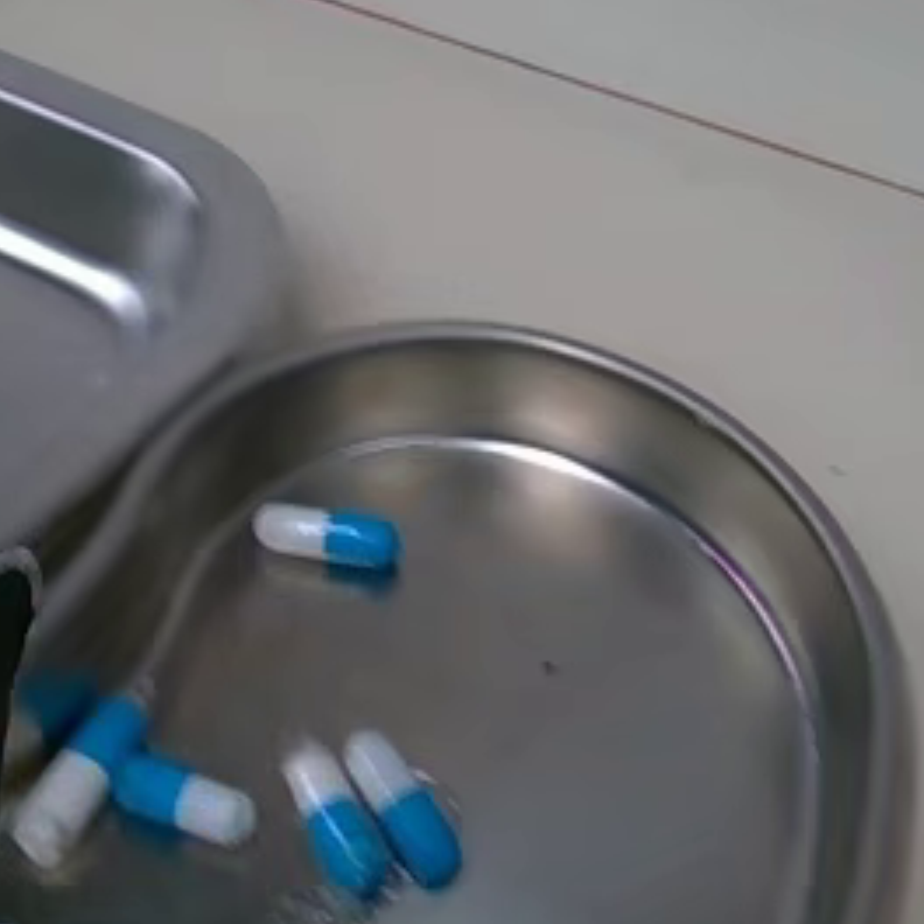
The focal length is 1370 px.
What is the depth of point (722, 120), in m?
0.291
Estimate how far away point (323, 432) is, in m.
0.214
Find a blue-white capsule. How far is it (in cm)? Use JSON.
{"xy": [327, 537], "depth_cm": 20.6}
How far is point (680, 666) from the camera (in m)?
0.194
